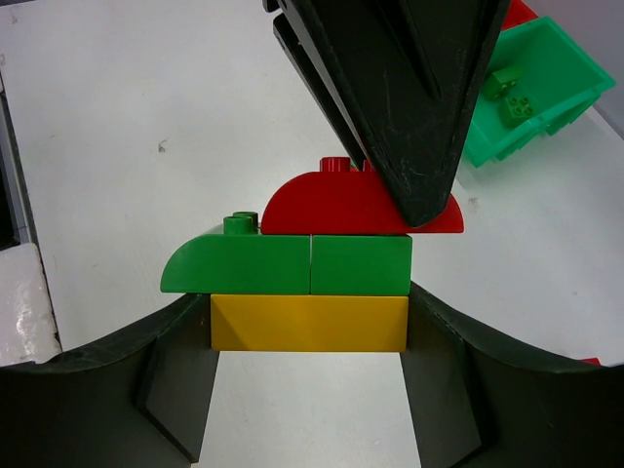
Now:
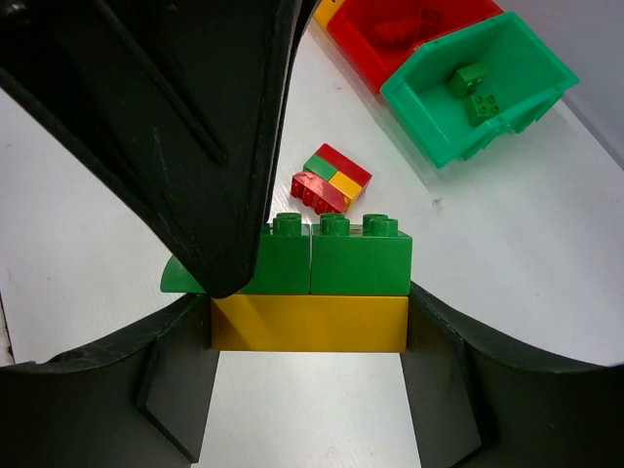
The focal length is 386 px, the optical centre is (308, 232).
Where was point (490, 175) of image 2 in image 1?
[525, 175]
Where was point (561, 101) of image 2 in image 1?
[591, 106]
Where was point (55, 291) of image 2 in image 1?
[100, 278]
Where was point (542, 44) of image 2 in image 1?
[579, 47]
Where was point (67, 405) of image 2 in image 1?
on the gripper
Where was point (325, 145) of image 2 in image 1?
hidden
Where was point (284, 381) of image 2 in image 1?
[328, 373]
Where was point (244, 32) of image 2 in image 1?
moved
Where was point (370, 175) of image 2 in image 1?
hidden
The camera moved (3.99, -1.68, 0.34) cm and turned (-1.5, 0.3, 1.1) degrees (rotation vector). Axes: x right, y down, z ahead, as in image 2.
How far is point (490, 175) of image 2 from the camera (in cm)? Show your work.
Match in image 1: (525, 175)
Lens distortion: small
Without the rotation = (525, 175) rotated by (1.5, -0.3, -1.1) degrees = (522, 161)
Shift in x = 522 - 490 = 32 px
Pixels from centre = 522 - 308 = 214 px
Depth = (focal length * move right - pixels from centre * move ahead) / shift = (386 * 3.99 - 214 * 0.34) / 32 = (1540.14 - 72.76) / 32 = 1467.38 / 32 = 45.9 cm
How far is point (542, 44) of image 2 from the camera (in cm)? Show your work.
Match in image 1: (579, 47)
Lens distortion: small
Without the rotation = (579, 47) rotated by (1.5, -0.3, -1.1) degrees = (576, 30)
Shift in x = 576 - 542 = 34 px
Pixels from centre = 576 - 308 = 268 px
Depth = (focal length * move right - pixels from centre * move ahead) / shift = (386 * 3.99 - 268 * 0.34) / 34 = (1540.14 - 91.12) / 34 = 1449.02 / 34 = 42.6 cm
